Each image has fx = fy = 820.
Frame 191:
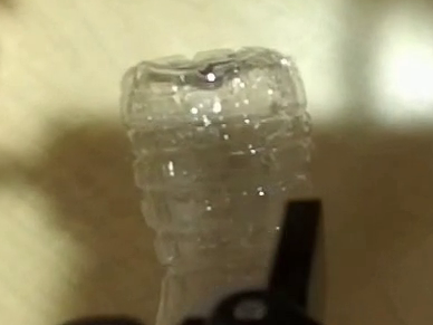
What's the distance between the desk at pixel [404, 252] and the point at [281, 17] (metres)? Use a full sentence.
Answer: The desk at pixel [404, 252] and the point at [281, 17] are 0.111 m apart.
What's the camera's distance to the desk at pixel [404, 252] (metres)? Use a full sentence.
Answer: Seen from the camera, the desk at pixel [404, 252] lies at a depth of 0.336 m.
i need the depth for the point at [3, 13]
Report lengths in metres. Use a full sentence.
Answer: Along the camera's viewing axis, the point at [3, 13] is 0.357 m out.
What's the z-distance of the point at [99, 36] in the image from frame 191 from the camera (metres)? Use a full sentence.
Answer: The image puts the point at [99, 36] in the image from frame 191 at a depth of 0.352 m.
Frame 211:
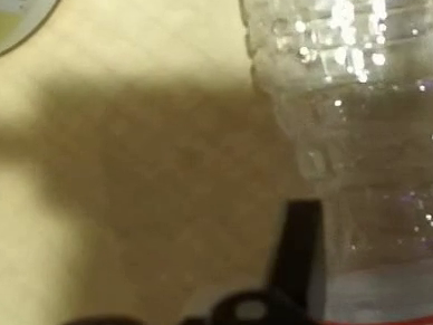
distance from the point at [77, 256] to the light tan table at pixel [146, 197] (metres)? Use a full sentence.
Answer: The actual distance between the point at [77, 256] and the light tan table at pixel [146, 197] is close to 0.032 m.
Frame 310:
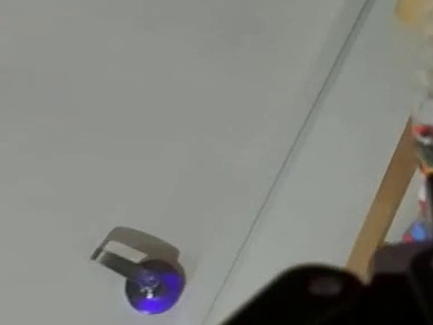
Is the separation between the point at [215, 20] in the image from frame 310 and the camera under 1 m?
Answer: no
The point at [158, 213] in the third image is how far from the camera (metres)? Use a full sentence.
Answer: The z-distance from the camera to the point at [158, 213] in the third image is 1.485 m.
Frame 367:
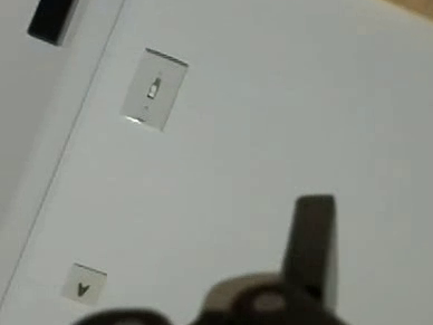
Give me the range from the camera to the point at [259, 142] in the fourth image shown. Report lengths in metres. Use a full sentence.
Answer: The camera sees the point at [259, 142] in the fourth image shown at a depth of 1.407 m.
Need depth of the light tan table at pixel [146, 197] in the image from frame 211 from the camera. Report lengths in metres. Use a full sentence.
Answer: Relative to the camera, the light tan table at pixel [146, 197] in the image from frame 211 sits at a depth of 0.293 m.
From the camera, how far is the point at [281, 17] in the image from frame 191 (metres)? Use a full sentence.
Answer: The image puts the point at [281, 17] in the image from frame 191 at a depth of 0.338 m.
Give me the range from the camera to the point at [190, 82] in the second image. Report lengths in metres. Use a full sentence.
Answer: The depth of the point at [190, 82] in the second image is 0.285 m.
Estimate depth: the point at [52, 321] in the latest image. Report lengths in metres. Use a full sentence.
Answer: Looking through the camera, the point at [52, 321] in the latest image is about 1.459 m away.
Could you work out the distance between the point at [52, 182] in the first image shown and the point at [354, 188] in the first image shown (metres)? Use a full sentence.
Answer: As the crow flies, the point at [52, 182] in the first image shown to the point at [354, 188] in the first image shown is 0.123 m.
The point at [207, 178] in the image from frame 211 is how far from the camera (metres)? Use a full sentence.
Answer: Relative to the camera, the point at [207, 178] in the image from frame 211 sits at a depth of 0.288 m.
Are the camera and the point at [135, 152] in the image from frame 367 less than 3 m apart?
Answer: yes
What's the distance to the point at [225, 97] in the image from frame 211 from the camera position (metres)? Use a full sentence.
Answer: The range from the camera to the point at [225, 97] in the image from frame 211 is 0.283 m.
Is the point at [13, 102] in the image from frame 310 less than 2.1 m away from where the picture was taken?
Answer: yes
